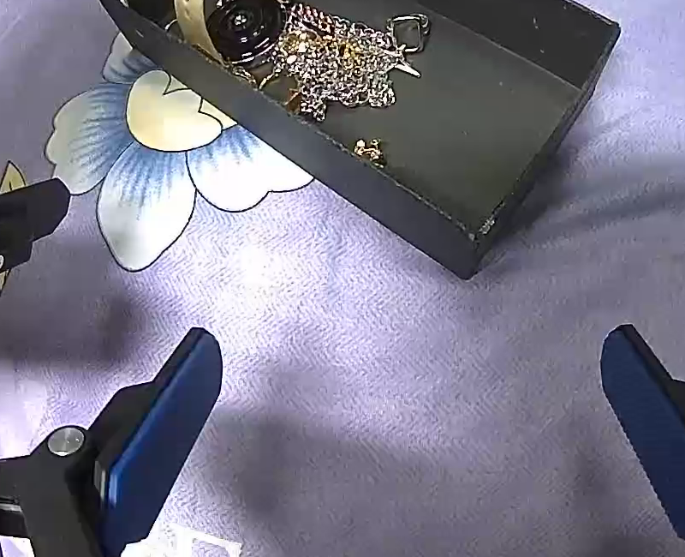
(1) Estimate the depth separation of the beige-strap watch at pixel (231, 9) relative to the spot at pixel (375, 482). In centimeters, please.
Solution: The beige-strap watch at pixel (231, 9) is more remote from the camera than the spot at pixel (375, 482) by 4.9cm.
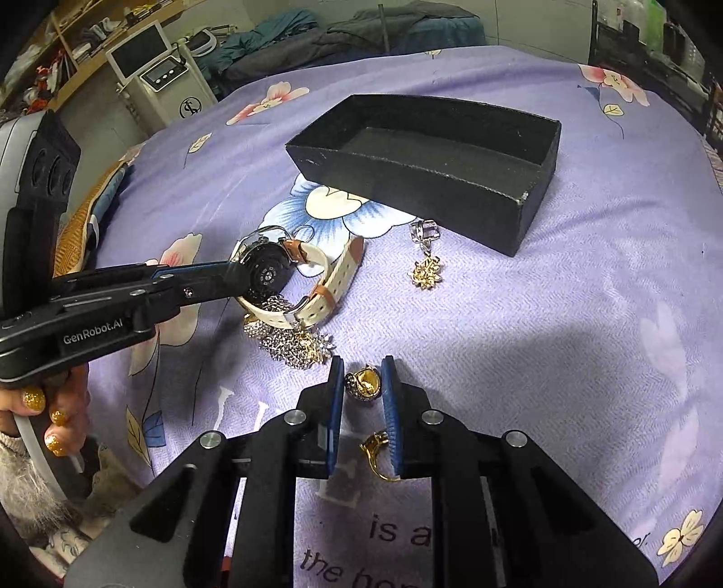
(2) Estimate the depth separation of the black open box at pixel (434, 158) relative to the watch at pixel (267, 272). In centimeters, please.
Solution: The black open box at pixel (434, 158) is more remote from the camera than the watch at pixel (267, 272) by 3.1cm.
